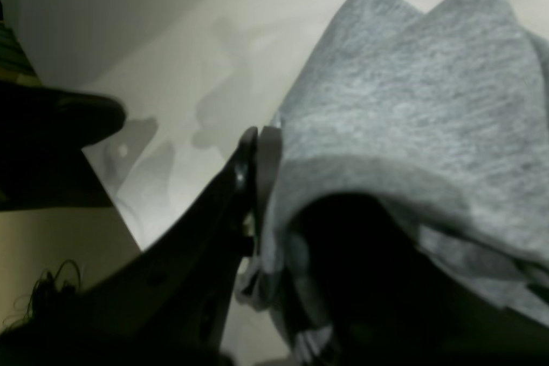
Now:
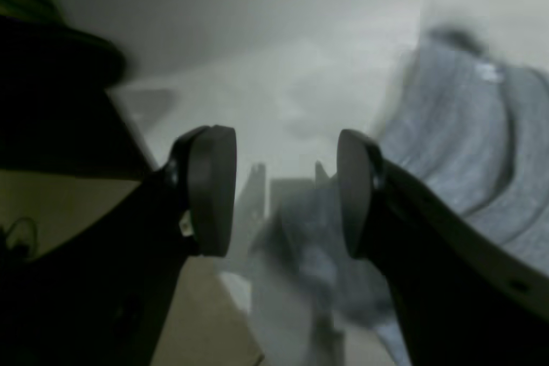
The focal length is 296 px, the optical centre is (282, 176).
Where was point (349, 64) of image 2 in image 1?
[223, 23]
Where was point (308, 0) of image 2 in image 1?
out of view
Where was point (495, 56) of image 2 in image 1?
out of view
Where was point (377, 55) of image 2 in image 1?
[244, 5]
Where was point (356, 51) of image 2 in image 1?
[227, 8]
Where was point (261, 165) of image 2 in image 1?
[169, 143]
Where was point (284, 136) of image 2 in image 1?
[183, 110]
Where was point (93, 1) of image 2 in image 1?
[36, 35]
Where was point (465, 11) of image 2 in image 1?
out of view
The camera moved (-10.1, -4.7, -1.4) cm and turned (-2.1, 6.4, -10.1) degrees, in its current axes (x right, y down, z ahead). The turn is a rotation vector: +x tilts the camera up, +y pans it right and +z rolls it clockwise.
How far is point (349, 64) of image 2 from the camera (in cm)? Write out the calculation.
Match in image 1: (223, 23)
Lens distortion: small
Without the rotation = (223, 23) rotated by (2.1, -6.4, 10.1) degrees = (217, -6)
Disparity in x = 217 - 349 = -132 px
Pixels from centre = 217 - 282 = -65 px
Depth = (focal length * move right - pixels from centre * move ahead) / disparity = (296 * (-10.1) - (-65) * (-1.4)) / (-132) = (-2989.6 - 91) / (-132) = -3080.6 / (-132) = 23.3 cm
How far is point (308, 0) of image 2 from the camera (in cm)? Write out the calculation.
Match in image 1: out of view, so can't triangulate
Depth by eye ~ 25.1 cm
